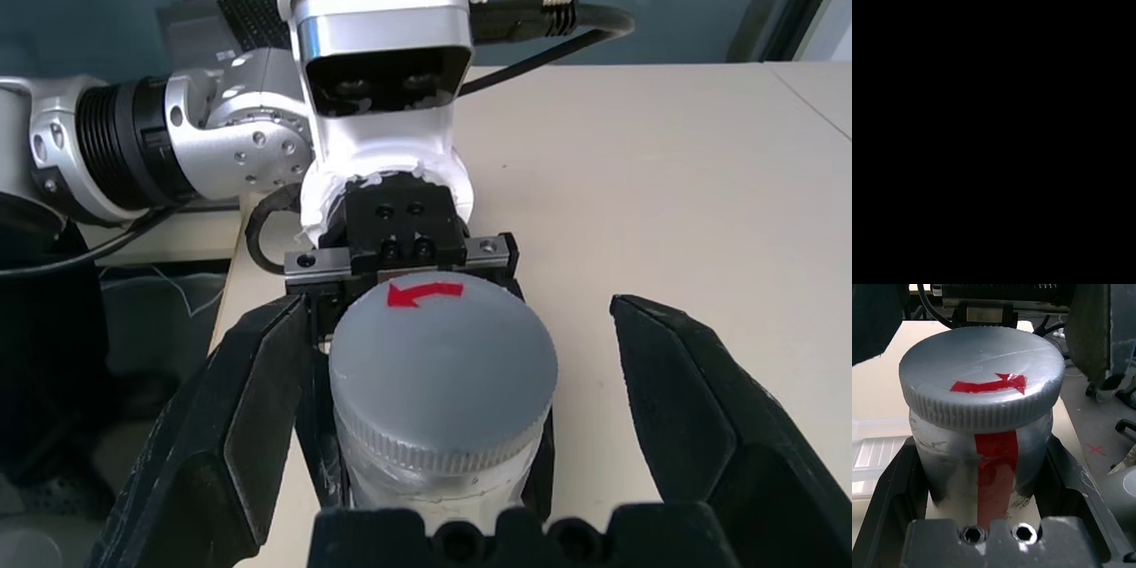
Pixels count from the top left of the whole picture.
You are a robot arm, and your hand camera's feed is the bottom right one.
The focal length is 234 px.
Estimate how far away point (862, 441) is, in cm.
30.0
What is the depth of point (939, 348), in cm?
9.2
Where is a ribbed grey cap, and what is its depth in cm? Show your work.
Position in the image: (982, 384)
Opposite edges: (900, 379), (1062, 379)
Apparent size = 1062 − 900 = 162 px
Actual size ≈ 5.3 cm
Distance = focal length × actual size ÷ apparent size = 234 × 5.3 ÷ 162 = 7.7 cm
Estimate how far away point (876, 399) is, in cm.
37.7
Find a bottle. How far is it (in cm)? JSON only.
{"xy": [981, 462], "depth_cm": 7.9}
